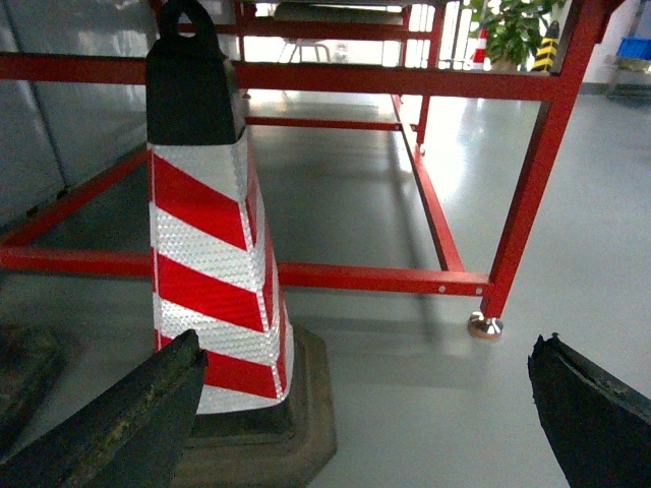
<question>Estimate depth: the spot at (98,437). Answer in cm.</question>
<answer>Its depth is about 6.5 centimetres.</answer>
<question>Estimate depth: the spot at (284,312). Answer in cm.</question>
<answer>Its depth is about 72.4 centimetres.</answer>
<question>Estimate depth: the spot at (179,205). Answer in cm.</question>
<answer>Its depth is about 49.6 centimetres.</answer>
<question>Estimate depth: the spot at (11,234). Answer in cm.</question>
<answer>Its depth is about 102.1 centimetres.</answer>
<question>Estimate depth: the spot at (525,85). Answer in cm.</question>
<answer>Its depth is about 65.7 centimetres.</answer>
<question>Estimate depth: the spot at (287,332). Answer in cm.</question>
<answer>Its depth is about 72.1 centimetres.</answer>
